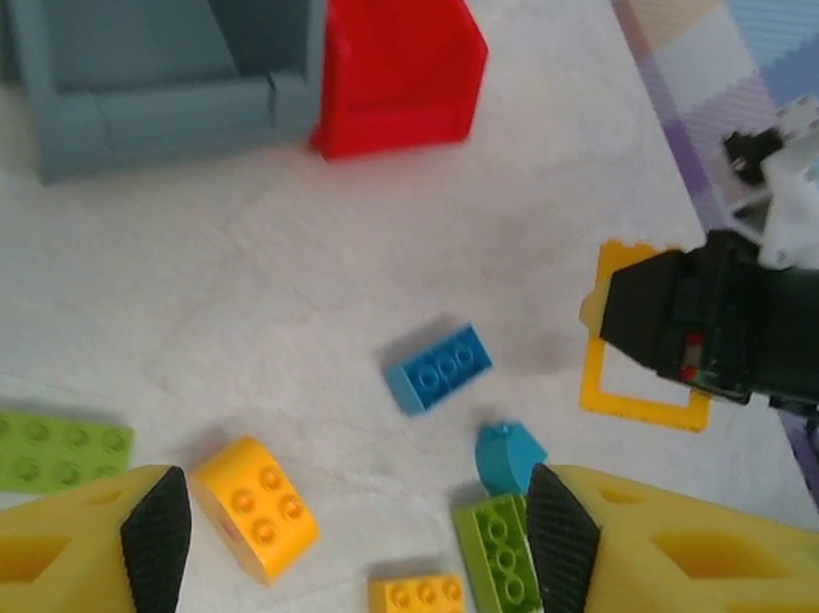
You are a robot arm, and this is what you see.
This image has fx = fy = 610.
### Which side border of the image, right or left, has less space between it and the grey bin at x=163, y=19?
left

### If you guide a person facing the camera toward the green brick at x=25, y=453 by clock directions, with 12 straight ahead, is it closer to 9 o'clock or 3 o'clock?
3 o'clock

